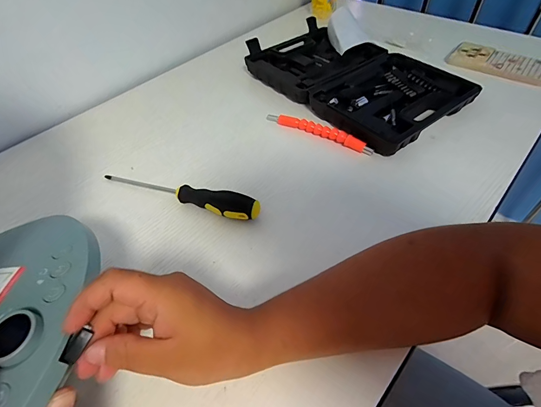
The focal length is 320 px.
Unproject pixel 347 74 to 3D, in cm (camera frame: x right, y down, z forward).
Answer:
(13.1, -21.9, 55.2)

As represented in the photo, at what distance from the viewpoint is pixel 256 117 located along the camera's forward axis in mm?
533

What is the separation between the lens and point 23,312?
0.200 metres

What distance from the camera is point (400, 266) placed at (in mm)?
245

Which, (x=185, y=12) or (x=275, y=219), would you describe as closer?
(x=275, y=219)

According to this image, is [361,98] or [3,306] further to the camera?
[361,98]

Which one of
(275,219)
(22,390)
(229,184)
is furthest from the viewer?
(229,184)

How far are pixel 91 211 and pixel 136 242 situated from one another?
0.294ft

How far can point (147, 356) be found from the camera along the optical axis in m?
0.194

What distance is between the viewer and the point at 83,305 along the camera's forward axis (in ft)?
0.610

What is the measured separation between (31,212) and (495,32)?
0.887 m

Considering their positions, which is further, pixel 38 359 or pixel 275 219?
pixel 275 219

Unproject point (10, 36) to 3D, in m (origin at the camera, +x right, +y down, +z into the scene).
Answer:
(-0.840, -0.539, 1.046)

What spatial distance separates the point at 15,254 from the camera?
25.8 cm

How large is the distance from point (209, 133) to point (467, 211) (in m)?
0.377

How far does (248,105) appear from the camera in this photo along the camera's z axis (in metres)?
0.566

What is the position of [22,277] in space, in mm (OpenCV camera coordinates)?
(-178, 54, 231)

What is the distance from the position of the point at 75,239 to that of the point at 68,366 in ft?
0.320

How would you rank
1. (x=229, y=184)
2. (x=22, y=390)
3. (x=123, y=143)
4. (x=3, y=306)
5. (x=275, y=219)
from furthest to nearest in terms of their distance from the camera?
(x=123, y=143) → (x=229, y=184) → (x=275, y=219) → (x=3, y=306) → (x=22, y=390)

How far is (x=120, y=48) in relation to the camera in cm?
116.7

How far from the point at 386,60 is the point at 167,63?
93.4 centimetres

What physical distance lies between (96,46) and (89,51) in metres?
0.039

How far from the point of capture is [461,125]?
484 millimetres
